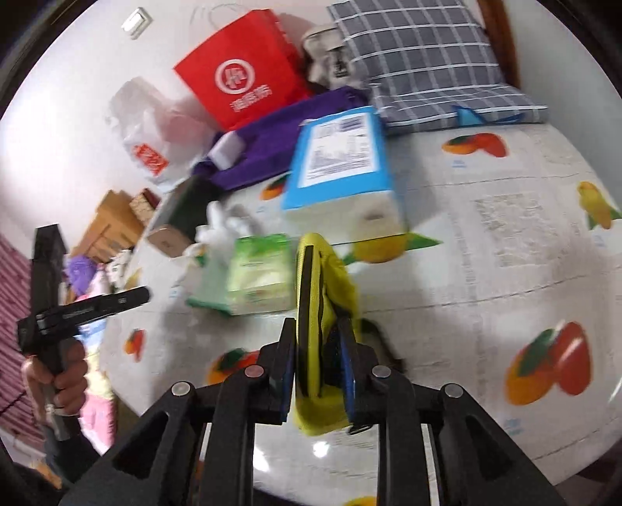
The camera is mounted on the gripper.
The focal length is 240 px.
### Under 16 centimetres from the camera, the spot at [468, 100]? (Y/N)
N

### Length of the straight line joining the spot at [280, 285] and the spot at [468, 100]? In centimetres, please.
34.4 centimetres

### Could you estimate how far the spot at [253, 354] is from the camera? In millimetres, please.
192 millimetres

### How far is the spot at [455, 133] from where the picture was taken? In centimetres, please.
22.9 centimetres

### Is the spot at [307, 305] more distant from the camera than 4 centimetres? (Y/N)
Y

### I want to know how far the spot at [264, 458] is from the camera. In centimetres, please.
13.6 centimetres

